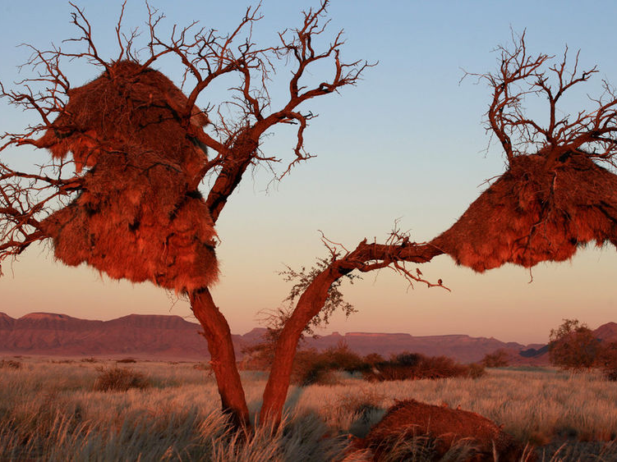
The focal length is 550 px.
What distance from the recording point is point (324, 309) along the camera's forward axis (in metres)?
25.9

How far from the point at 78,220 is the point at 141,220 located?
1.02 meters

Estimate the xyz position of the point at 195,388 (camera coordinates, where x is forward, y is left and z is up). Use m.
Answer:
(20.50, 4.16, -5.79)

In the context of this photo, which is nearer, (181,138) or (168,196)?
(168,196)

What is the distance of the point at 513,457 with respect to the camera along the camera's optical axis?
26.2 feet

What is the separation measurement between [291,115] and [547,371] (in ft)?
119

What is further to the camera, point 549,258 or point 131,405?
point 131,405

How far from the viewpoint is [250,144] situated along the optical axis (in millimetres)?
9380

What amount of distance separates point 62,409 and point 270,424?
4.28 metres

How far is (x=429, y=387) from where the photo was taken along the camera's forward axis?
20.6 meters

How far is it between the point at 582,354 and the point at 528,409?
27918 millimetres

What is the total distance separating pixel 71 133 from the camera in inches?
380

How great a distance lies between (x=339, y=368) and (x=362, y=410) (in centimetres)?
1996

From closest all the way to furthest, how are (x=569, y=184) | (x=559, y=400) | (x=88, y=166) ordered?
(x=569, y=184), (x=88, y=166), (x=559, y=400)

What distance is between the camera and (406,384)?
2279 cm

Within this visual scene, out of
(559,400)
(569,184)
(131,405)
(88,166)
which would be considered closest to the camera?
(569,184)

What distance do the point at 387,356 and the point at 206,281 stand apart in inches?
1262

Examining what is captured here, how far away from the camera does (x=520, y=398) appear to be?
16.5 metres

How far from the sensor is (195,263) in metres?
8.99

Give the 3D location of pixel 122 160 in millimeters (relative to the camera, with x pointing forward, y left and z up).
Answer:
(8698, 2891, 1096)

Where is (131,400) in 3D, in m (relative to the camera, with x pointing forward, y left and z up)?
(13.90, 4.38, -4.22)

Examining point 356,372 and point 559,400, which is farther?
point 356,372

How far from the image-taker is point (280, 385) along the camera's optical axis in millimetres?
8909
